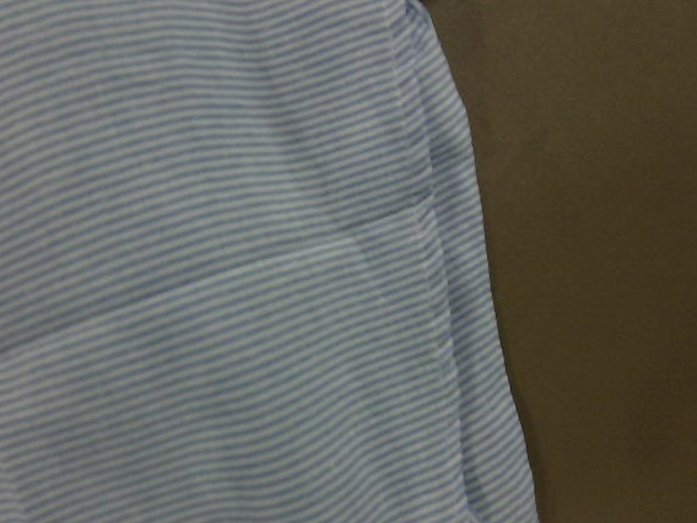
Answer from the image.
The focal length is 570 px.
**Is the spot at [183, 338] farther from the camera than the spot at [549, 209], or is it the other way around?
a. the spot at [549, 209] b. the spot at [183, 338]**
a

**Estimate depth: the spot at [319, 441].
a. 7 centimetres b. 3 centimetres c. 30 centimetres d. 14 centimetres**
d

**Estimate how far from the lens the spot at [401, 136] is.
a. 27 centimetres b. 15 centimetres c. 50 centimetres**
b

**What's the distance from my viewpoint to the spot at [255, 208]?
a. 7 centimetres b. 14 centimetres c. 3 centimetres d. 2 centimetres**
b

